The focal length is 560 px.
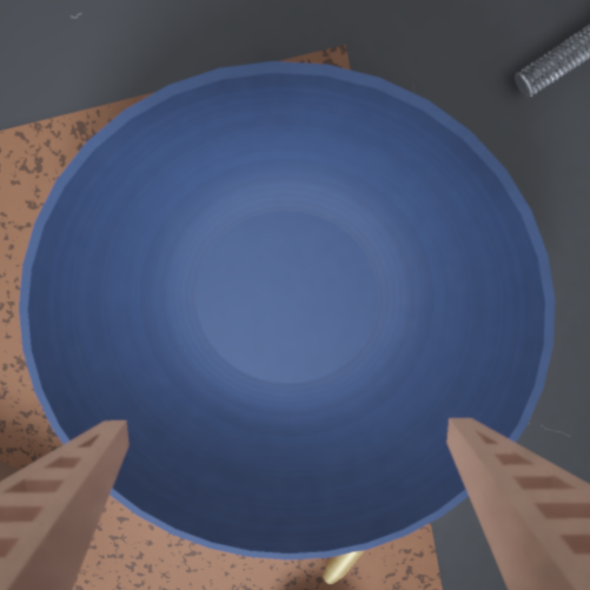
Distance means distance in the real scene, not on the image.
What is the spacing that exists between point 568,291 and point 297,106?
135 mm

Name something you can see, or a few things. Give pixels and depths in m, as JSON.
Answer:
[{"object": "bolt", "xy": [565, 55], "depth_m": 0.189}, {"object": "bowl", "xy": [286, 306], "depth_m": 0.227}]

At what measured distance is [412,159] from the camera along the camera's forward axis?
0.601 feet

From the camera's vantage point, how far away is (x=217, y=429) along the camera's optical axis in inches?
9.14

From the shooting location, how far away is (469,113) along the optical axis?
0.207 metres

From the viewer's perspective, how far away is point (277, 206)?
213mm

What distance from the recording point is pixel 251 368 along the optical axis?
236 mm

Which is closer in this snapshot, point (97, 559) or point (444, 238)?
point (444, 238)

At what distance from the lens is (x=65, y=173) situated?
0.541 ft

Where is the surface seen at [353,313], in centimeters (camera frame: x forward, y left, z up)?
(22.7, -2.4, -0.8)

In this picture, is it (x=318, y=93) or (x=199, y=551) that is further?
(x=199, y=551)

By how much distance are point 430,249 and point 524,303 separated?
0.039 meters

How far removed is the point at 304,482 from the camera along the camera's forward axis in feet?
0.742

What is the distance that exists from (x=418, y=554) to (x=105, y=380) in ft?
0.562

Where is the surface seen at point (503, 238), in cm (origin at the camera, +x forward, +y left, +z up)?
(18.0, -6.7, 1.8)

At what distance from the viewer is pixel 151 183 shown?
0.192 m

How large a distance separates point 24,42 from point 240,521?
19.7 centimetres

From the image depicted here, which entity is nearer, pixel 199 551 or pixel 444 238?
pixel 444 238
